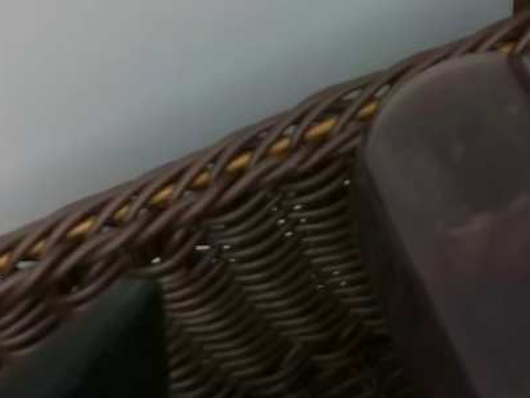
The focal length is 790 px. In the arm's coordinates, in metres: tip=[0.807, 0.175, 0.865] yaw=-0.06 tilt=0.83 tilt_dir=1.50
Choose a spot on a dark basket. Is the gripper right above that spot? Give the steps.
Dark basket: pixel (239, 226)
Where the gripper would land: (376, 386)
Error right in the image ≈ -0.034 m
Error up in the image ≈ 0.029 m
Image right, in the arm's axes = (cos(yaw), sin(yaw)) = (cos(-0.06), sin(-0.06)) = (0.998, -0.060)
Image up, in the arm's axes = (-sin(yaw), cos(yaw)) = (0.060, 0.998)
Move = error right · image right + error up · image up = -0.034 · (0.998, -0.060) + 0.029 · (0.060, 0.998) = (-0.032, 0.031) m
Target = tip + move = (0.807, 0.175) + (-0.032, 0.031) = (0.775, 0.206) m
Distance to move = √((-0.032)² + 0.031²) = 0.045 m
Lined up (within 0.02 m)? 0.045 ≥ 0.02, so no
